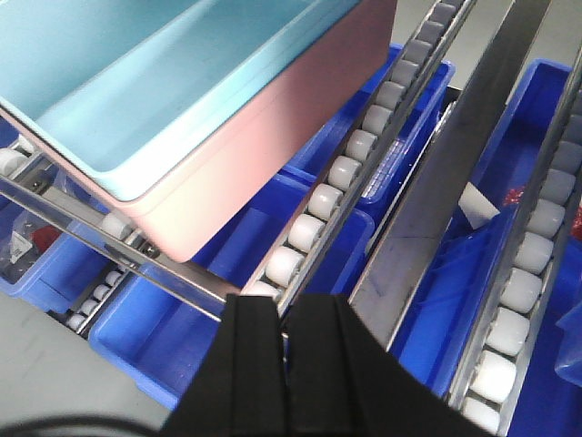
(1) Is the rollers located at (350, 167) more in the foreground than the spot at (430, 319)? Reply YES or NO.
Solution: YES
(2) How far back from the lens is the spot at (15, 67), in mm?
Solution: 423 millimetres
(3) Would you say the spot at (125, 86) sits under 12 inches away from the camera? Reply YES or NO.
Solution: NO
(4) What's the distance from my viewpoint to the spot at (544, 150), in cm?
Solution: 41.0 centimetres
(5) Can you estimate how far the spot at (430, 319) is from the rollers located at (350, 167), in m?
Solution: 0.360 metres
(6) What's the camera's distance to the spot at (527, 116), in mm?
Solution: 1009 millimetres
